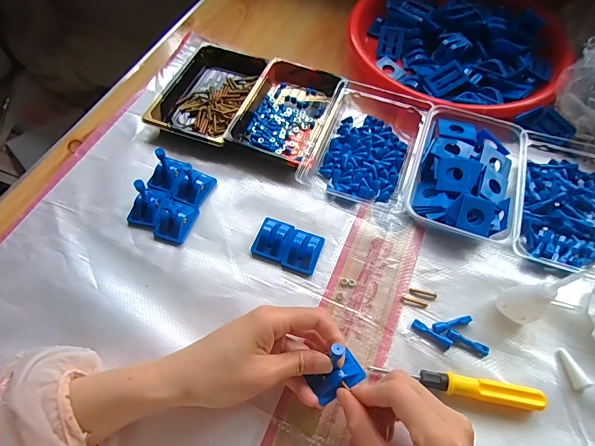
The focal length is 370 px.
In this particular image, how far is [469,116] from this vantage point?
1.483 ft

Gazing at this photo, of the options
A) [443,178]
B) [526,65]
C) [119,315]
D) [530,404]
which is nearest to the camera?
[530,404]

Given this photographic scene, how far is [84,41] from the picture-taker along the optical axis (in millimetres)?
1033

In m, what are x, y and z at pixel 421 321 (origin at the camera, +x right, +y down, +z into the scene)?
(0.116, 0.092, 0.352)

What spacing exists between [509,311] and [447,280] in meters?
0.059

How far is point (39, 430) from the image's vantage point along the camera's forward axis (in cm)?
23.8

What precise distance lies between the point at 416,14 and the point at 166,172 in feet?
1.425

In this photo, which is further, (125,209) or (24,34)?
(24,34)

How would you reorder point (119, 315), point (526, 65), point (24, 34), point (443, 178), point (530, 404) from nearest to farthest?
point (530, 404)
point (119, 315)
point (443, 178)
point (526, 65)
point (24, 34)

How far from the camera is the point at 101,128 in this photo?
1.534 feet

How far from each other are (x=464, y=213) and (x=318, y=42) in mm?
354

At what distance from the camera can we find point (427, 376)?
32.0 centimetres

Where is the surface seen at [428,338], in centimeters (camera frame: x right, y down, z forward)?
(12.1, 10.7, 34.6)

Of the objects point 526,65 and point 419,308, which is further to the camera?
point 526,65

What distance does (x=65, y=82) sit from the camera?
1.030 meters

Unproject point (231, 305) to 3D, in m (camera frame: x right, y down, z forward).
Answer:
(-0.063, 0.079, 0.359)

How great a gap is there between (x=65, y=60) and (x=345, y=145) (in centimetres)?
94.0

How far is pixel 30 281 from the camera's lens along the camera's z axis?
0.366m

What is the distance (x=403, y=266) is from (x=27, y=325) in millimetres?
369

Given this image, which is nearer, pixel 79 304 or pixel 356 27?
pixel 79 304

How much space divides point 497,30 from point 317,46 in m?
0.246

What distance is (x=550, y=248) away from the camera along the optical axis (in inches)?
15.07

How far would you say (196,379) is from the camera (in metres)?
0.264
